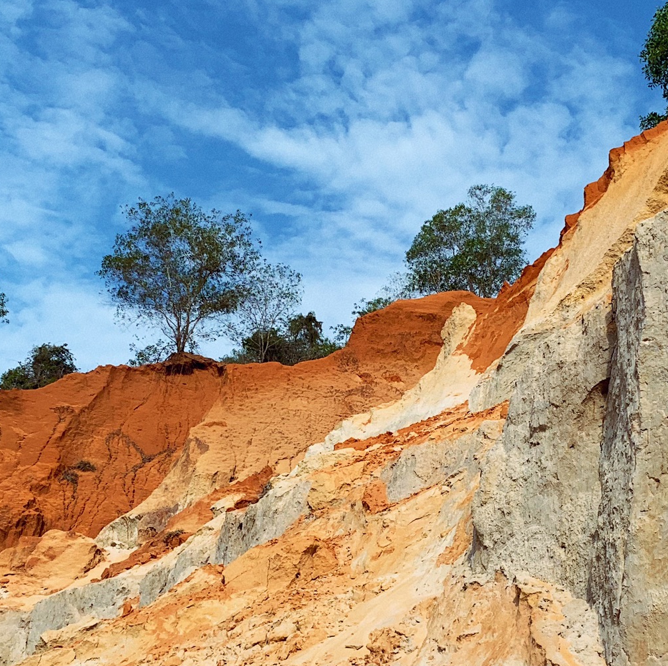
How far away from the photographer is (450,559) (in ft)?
35.9

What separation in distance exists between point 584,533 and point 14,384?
128 ft

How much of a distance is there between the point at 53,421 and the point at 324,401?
456 inches

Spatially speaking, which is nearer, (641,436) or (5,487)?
(641,436)

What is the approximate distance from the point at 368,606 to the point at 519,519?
264 cm

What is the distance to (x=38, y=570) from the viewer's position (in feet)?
74.5

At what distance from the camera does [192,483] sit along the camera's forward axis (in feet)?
82.2

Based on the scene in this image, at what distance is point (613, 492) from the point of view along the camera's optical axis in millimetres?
8186

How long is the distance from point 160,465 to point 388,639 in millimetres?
22363

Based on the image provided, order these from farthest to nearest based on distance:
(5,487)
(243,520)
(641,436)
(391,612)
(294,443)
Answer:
(5,487) → (294,443) → (243,520) → (391,612) → (641,436)

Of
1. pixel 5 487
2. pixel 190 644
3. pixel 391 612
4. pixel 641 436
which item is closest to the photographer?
pixel 641 436

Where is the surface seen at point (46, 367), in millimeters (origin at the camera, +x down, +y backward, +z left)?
(1505, -44409, 12554)

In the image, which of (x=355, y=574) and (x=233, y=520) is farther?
(x=233, y=520)

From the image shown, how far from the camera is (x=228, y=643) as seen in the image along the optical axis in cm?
1243

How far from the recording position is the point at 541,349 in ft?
34.9

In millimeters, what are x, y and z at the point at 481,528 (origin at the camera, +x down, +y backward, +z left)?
(1909, -9950, -1444)

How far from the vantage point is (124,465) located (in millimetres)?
32413

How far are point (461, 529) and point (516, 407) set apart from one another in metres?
1.67

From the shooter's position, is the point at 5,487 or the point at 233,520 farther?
the point at 5,487

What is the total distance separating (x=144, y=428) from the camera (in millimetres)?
33080

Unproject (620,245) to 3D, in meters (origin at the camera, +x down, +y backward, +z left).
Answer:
(-1.22, -13.95, -3.97)

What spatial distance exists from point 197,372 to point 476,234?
37.0ft

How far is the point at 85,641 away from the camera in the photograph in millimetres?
14737
